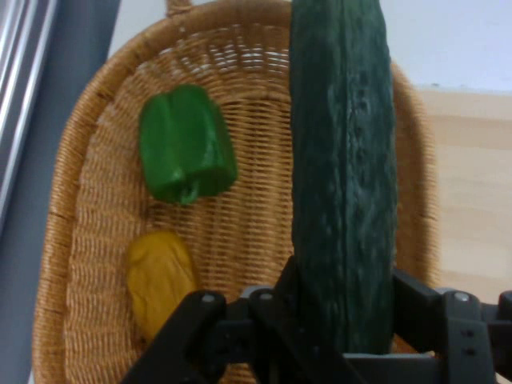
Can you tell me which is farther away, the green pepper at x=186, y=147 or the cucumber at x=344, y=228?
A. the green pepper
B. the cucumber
A. the green pepper

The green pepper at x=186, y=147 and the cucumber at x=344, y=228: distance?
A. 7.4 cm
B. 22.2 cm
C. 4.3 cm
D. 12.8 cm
B. 22.2 cm

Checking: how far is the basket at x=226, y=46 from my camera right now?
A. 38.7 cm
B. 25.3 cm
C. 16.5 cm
A. 38.7 cm

